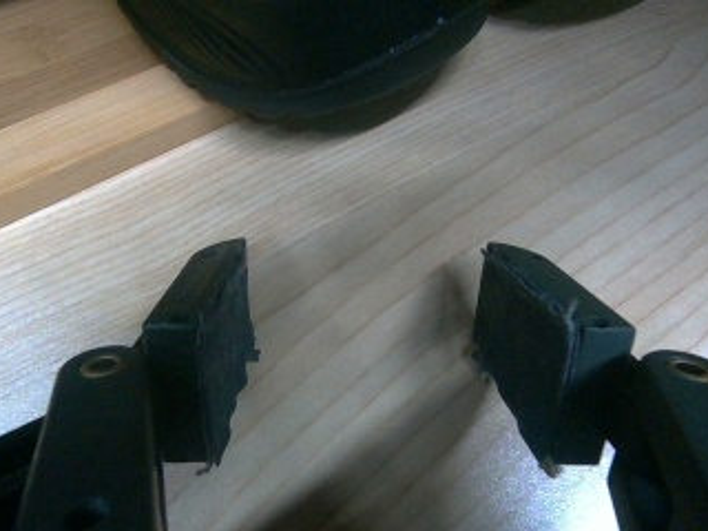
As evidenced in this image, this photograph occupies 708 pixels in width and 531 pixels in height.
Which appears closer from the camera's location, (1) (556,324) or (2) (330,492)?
(1) (556,324)

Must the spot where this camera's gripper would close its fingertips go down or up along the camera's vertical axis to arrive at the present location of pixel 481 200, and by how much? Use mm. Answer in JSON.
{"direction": "up", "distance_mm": 25}

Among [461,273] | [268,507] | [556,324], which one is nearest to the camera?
[556,324]

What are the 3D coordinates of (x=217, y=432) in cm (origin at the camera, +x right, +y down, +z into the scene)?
(-2.1, 2.5, 7.2)

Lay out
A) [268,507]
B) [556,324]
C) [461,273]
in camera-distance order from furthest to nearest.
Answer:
[461,273], [268,507], [556,324]

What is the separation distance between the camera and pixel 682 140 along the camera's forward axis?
0.143 metres

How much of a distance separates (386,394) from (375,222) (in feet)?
0.142

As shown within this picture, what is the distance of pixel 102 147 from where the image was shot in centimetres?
11.5

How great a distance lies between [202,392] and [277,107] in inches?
2.72

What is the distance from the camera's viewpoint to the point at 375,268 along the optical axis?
11.7 centimetres

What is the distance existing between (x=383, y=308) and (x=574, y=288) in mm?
45

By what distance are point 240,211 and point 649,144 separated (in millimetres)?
116

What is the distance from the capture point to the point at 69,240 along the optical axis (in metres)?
0.114

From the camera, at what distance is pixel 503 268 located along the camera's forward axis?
0.282 ft

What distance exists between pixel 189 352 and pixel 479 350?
67 millimetres

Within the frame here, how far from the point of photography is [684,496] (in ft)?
0.176

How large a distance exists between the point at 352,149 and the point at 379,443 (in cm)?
7.7

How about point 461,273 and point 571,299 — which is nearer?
point 571,299

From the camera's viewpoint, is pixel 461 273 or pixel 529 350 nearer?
pixel 529 350

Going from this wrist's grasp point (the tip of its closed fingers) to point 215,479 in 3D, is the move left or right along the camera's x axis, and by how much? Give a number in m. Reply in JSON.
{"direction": "left", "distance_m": 0.029}

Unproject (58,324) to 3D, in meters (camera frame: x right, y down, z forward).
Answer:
(-0.067, 0.013, 0.104)

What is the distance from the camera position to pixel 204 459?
69mm

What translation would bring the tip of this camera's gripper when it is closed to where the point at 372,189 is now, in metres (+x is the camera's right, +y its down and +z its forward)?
(0.003, -0.028, 0.013)

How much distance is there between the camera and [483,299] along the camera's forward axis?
9.3 centimetres

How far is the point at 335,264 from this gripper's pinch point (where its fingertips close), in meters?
0.010

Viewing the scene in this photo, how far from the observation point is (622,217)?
0.422ft

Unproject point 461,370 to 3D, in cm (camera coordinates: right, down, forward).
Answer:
(2.3, 2.3, 10.7)
